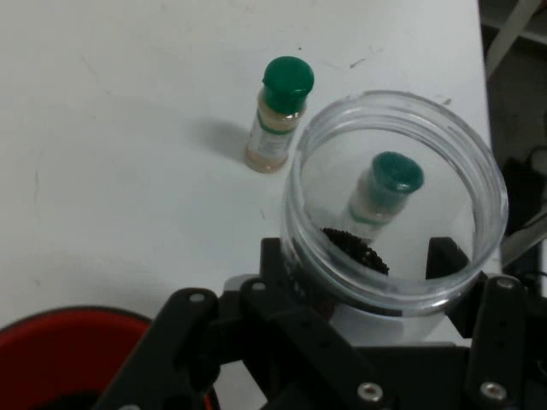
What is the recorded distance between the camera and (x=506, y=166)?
120.5 centimetres

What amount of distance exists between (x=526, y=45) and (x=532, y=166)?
44.4 cm

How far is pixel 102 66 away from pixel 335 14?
250 mm

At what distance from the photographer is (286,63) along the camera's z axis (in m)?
0.366

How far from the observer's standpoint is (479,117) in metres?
0.522

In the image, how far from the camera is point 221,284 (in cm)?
38.7

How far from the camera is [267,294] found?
0.456 feet

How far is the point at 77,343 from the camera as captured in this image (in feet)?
1.004

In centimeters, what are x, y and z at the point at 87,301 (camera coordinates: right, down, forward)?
(-13.0, 6.8, 36.2)

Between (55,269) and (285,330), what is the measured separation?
30.0 centimetres

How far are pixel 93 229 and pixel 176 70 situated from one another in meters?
0.174

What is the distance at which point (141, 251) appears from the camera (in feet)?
1.269

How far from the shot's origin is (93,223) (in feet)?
1.281

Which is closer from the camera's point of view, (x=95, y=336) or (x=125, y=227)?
(x=95, y=336)

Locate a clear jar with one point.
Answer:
[393, 201]

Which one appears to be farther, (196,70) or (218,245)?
(196,70)

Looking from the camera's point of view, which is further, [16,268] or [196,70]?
[196,70]

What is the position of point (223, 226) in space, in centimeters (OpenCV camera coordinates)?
(-4.0, 1.8, 40.9)
